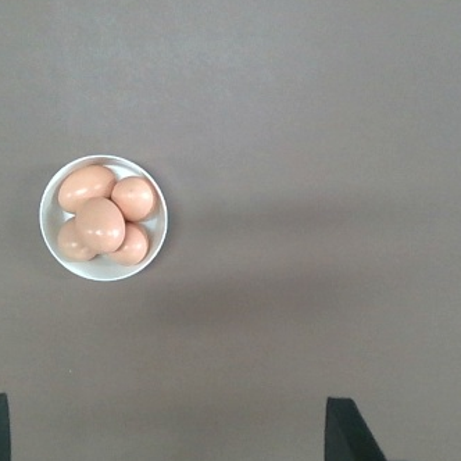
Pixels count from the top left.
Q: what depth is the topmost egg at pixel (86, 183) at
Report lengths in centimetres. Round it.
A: That's 50cm.
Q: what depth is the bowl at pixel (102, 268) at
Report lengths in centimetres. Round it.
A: That's 52cm.
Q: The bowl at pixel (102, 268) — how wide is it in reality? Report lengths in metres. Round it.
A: It's about 0.12m across.
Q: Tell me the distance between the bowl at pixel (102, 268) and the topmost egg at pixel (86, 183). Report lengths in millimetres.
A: Close to 82mm.
